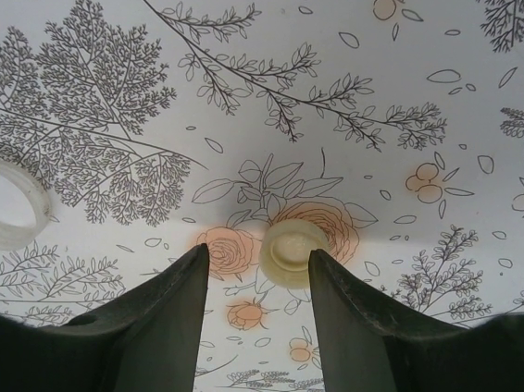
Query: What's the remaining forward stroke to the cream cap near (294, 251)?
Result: 0.6 cm
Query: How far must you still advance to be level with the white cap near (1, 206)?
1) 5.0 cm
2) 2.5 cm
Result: 2
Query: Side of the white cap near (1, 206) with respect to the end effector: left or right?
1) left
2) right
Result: 1
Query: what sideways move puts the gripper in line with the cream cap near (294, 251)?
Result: Right by 1.6 cm
